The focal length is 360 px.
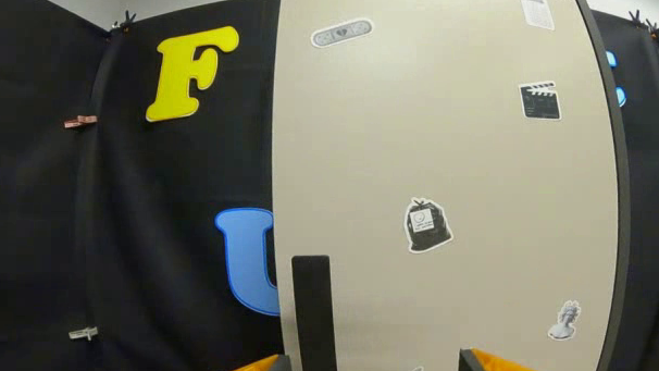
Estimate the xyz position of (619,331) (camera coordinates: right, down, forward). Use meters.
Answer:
(0.815, 0.470, 0.680)

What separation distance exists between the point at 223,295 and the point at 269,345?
6.67 inches

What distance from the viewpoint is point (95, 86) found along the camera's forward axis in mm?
877

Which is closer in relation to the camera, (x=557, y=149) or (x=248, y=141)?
(x=557, y=149)

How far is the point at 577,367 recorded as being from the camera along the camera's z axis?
250 millimetres

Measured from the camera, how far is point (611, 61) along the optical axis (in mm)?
735

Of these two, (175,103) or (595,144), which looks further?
(175,103)

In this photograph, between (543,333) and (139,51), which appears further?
(139,51)

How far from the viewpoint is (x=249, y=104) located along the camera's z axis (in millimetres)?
814

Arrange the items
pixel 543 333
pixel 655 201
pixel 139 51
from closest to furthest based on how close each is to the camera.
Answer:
1. pixel 543 333
2. pixel 655 201
3. pixel 139 51

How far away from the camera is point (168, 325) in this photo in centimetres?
77.5

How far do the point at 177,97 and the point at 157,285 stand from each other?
545 millimetres

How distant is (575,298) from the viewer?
258 mm

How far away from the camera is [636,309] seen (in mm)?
672

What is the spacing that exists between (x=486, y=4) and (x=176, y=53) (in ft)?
2.80

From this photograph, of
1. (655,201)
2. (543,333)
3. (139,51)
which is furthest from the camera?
(139,51)

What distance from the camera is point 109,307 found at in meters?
0.77

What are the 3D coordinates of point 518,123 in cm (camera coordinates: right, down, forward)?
(16.0, -6.4, 27.1)

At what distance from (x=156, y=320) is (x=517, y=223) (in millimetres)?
878

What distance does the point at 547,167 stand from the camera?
0.27 metres

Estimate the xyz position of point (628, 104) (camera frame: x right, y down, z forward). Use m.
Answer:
(0.823, -0.285, 0.719)

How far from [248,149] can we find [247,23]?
407 mm

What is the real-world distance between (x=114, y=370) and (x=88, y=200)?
0.54 m
